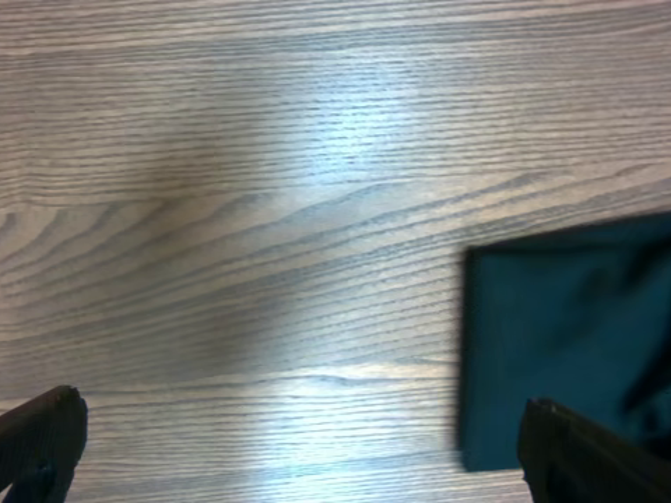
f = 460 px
Relative to my fingers, the black cloth at pixel (605, 316) is on my right.
The fingertips would come level with the black cloth at pixel (605, 316) after a forward move of 19 cm.
